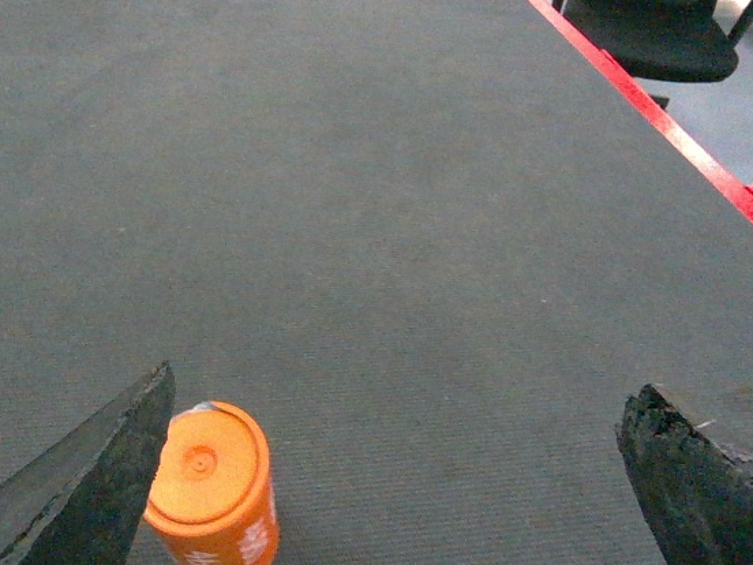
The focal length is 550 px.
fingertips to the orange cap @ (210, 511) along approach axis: 3.4 centimetres
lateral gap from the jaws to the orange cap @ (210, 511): left: 4.8 centimetres
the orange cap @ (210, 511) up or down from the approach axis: down
